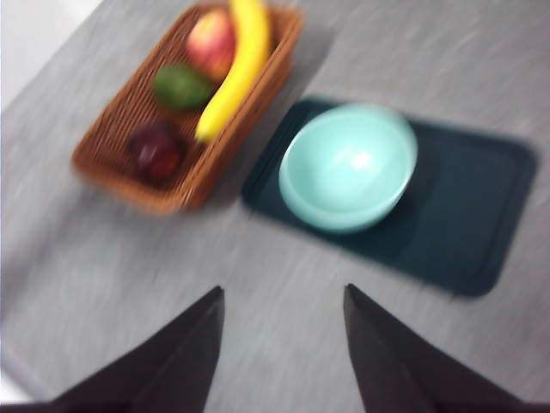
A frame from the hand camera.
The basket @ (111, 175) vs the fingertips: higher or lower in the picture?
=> higher
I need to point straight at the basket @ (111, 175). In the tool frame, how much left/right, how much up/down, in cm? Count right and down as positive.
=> [-20, 6]
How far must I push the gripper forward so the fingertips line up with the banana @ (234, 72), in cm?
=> 38
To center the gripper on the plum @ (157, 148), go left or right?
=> left
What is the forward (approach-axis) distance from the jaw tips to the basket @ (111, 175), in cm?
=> 33
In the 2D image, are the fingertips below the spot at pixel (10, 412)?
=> no
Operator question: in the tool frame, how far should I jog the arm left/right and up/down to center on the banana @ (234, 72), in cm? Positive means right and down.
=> [-6, -5]
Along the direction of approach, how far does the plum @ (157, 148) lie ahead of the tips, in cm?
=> 33
